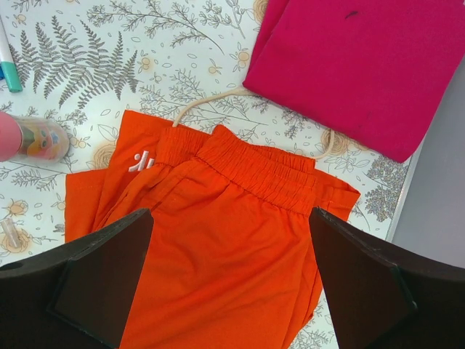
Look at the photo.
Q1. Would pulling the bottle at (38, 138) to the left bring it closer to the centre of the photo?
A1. no

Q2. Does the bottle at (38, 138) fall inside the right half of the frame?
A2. no

